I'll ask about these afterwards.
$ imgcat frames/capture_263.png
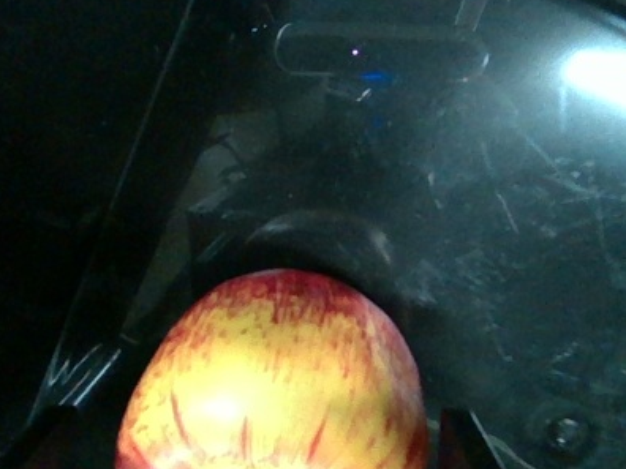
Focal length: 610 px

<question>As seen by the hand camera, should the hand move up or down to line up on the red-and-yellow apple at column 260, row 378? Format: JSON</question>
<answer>{"value": "up"}</answer>
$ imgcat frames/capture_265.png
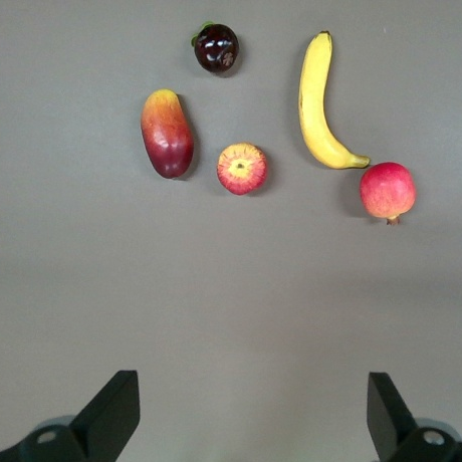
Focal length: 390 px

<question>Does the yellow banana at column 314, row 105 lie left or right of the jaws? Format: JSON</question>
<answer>{"value": "right"}</answer>
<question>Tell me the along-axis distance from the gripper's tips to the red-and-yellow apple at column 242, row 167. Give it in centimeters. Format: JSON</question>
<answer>{"value_cm": 37.4}</answer>
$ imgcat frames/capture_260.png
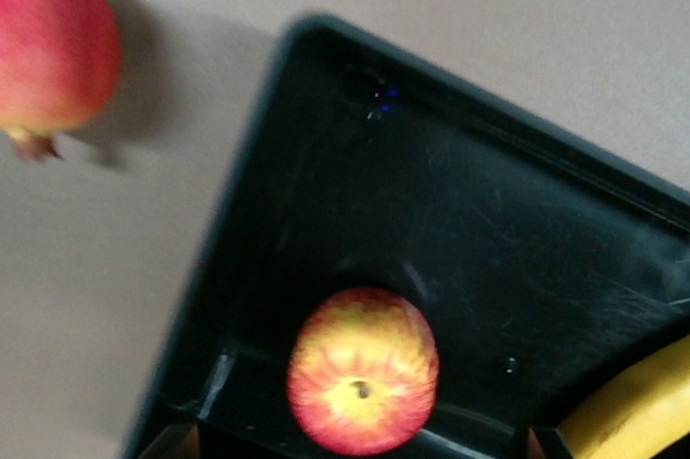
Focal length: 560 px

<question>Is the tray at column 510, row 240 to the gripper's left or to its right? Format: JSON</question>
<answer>{"value": "right"}</answer>
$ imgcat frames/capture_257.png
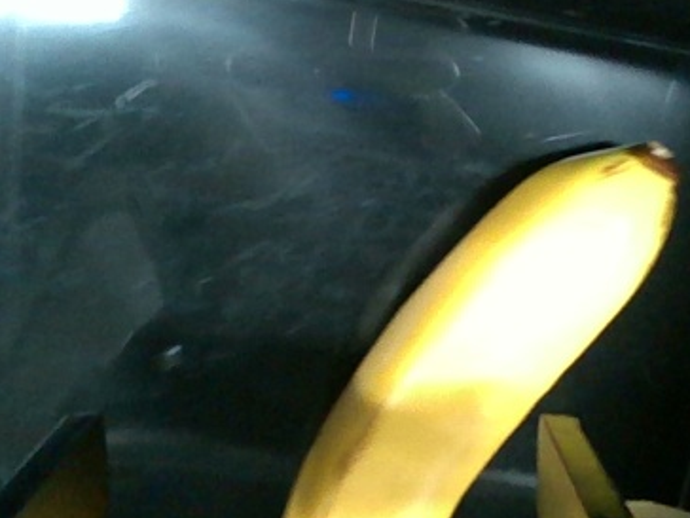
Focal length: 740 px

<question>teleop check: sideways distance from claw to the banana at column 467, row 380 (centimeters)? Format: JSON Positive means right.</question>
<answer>{"right_cm": 3.2}</answer>
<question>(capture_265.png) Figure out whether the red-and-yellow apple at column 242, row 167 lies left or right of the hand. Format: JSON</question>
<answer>{"value": "left"}</answer>
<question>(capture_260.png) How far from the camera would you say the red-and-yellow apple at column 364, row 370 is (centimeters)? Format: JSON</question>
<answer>{"value_cm": 24.2}</answer>
